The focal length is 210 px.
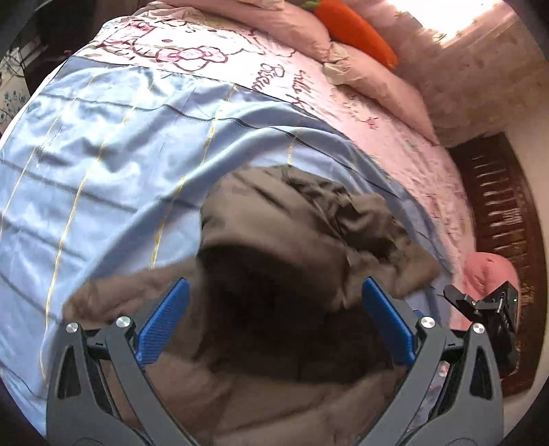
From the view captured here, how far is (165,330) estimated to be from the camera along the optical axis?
0.249 feet

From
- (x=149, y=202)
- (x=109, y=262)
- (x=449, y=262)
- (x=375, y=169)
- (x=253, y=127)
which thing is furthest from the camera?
(x=449, y=262)

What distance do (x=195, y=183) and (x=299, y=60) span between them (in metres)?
0.530

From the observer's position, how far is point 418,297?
408 millimetres

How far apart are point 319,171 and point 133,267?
0.321 m

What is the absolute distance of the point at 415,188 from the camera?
553mm

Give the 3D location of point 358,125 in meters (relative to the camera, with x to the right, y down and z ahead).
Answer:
(0.228, -0.255, 0.502)

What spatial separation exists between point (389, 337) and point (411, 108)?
0.995 m

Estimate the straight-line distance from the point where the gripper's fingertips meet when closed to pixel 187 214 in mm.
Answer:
152

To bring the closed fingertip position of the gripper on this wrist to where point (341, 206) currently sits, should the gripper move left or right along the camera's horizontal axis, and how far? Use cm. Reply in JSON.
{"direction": "right", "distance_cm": 6.3}

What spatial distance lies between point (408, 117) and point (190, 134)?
0.882 meters

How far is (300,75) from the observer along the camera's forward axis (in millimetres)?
463

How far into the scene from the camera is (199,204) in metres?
0.244

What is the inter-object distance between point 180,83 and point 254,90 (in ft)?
0.456

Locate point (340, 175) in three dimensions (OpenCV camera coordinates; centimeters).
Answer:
(12.6, -8.3, 38.6)

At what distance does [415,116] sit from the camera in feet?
2.343

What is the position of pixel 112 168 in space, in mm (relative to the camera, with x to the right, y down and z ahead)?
(-206, -63, 201)

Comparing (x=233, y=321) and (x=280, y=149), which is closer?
(x=233, y=321)

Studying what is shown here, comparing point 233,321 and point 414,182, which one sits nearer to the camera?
point 233,321

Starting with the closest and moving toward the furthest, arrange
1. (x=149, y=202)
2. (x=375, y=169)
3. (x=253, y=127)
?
1. (x=149, y=202)
2. (x=253, y=127)
3. (x=375, y=169)

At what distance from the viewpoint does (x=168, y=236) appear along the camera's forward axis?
0.217 meters

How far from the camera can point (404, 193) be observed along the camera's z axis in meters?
0.492

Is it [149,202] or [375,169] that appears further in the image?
[375,169]

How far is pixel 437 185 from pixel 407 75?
0.657 meters

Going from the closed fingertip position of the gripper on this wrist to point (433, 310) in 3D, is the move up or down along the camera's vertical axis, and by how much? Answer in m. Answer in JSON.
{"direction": "down", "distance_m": 0.222}

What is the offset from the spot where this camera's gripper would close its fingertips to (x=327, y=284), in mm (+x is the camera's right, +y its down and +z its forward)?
(41, 17, 26)

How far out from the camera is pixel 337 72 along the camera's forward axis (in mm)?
547
